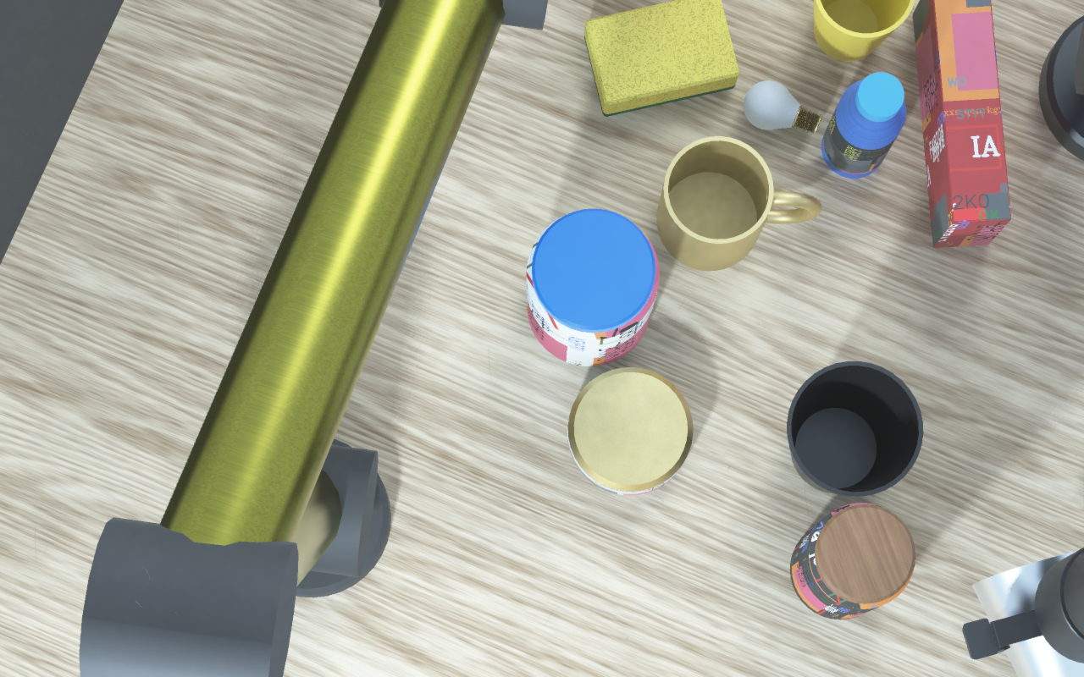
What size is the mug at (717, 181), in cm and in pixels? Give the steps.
Real span ≈ 8.0 cm
Opposite edges: (694, 141), (754, 244)
Span in the image = √((754 - 694)² + (244 - 141)²) = 119 px
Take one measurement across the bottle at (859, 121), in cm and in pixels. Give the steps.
Real span ≈ 4.4 cm
Opposite edges: (835, 109), (895, 139)
Span in the image = √((895 - 835)² + (139 - 109)²) = 67 px
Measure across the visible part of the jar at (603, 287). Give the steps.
Real span ≈ 8.5 cm
Opposite edges: (527, 287), (658, 287)
Span in the image = 658 - 527 = 131 px
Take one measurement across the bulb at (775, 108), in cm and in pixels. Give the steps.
Real span ≈ 5.5 cm
Opposite edges: (745, 96), (818, 125)
Span in the image = √((818 - 745)² + (125 - 96)²) = 79 px
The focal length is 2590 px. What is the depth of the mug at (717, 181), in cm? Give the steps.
Depth = focal length · real span / span in the image = 2590 · 8.0 / 119 = 174.1 cm
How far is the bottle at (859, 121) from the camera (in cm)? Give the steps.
Depth = focal length · real span / span in the image = 2590 · 4.4 / 67 = 170.1 cm
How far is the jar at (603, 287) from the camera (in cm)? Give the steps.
Depth = focal length · real span / span in the image = 2590 · 8.5 / 131 = 168.1 cm
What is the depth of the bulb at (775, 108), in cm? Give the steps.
Depth = focal length · real span / span in the image = 2590 · 5.5 / 79 = 180.3 cm
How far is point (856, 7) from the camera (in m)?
1.831
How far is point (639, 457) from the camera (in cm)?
174.7
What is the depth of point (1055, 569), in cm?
156.5
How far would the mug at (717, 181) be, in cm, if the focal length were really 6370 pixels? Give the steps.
Depth = focal length · real span / span in the image = 6370 · 8.0 / 119 = 428.2 cm
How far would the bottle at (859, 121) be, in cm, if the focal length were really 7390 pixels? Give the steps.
Depth = focal length · real span / span in the image = 7390 · 4.4 / 67 = 485.3 cm
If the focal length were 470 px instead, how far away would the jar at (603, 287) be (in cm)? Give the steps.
Depth = focal length · real span / span in the image = 470 · 8.5 / 131 = 30.5 cm
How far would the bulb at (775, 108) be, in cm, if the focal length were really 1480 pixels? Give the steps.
Depth = focal length · real span / span in the image = 1480 · 5.5 / 79 = 103.0 cm
